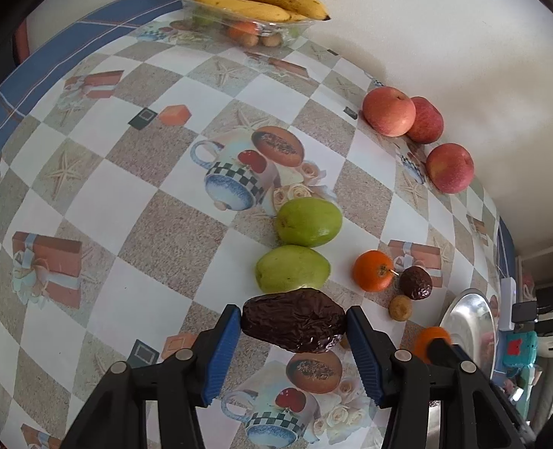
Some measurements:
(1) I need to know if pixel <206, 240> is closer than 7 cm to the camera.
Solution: No
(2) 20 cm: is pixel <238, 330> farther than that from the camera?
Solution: No
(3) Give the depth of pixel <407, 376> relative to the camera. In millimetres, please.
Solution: Looks like 54 mm.
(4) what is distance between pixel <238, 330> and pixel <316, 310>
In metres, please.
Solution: I'd say 0.040 m.
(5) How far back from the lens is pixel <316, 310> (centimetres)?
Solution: Estimated at 10.6 cm.
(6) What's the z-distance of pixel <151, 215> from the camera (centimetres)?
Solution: 15.4 cm or so.
